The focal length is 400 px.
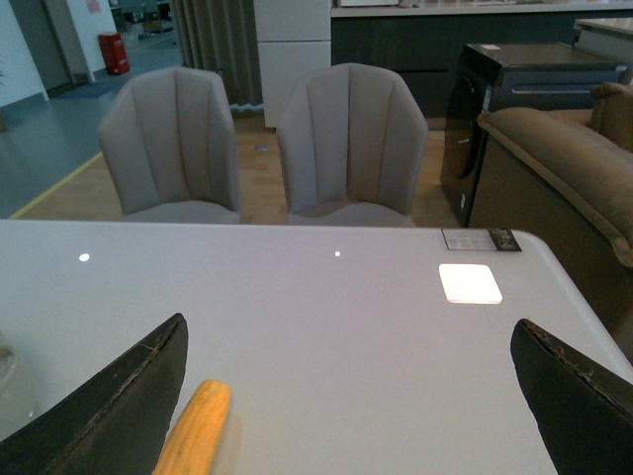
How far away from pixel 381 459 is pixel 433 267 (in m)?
0.371

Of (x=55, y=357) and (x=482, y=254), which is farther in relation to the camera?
(x=482, y=254)

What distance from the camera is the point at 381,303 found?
0.628 m

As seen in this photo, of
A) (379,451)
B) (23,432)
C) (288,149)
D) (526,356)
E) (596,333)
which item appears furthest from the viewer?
(288,149)

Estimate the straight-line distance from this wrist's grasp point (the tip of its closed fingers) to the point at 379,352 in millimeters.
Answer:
466

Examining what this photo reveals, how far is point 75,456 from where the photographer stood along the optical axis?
60 millimetres

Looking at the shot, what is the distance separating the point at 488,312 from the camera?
611 mm

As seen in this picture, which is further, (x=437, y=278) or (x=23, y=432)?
(x=437, y=278)

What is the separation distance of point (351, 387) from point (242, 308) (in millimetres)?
221

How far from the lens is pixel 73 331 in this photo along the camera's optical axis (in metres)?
0.581

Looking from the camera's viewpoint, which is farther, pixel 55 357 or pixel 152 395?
pixel 55 357

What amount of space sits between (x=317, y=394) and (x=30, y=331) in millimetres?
442

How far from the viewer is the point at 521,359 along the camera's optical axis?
0.096 m

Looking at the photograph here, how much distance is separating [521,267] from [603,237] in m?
0.488

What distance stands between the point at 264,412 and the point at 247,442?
0.041m

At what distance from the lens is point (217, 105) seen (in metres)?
1.170

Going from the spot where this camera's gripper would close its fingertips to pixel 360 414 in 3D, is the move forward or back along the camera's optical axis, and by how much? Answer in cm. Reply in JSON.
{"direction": "forward", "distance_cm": 36.0}

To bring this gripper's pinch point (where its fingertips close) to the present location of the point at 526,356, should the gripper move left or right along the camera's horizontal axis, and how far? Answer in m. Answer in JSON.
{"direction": "right", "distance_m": 0.042}

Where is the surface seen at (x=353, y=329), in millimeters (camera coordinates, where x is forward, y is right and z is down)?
(580, 54, 128)

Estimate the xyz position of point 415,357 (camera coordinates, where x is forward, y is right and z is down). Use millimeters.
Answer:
(534, 135, 157)

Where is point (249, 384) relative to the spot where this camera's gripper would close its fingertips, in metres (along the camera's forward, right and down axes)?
(0.390, -0.091, 0.155)

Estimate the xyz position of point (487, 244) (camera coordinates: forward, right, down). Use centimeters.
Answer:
(75.6, 32.8, 0.5)

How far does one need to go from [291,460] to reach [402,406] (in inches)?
5.76

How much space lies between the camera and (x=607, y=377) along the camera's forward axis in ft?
0.251

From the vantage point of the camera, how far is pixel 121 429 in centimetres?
7.1

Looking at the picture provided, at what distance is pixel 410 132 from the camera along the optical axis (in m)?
1.122

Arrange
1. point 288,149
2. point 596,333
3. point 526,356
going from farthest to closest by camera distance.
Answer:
point 288,149, point 596,333, point 526,356
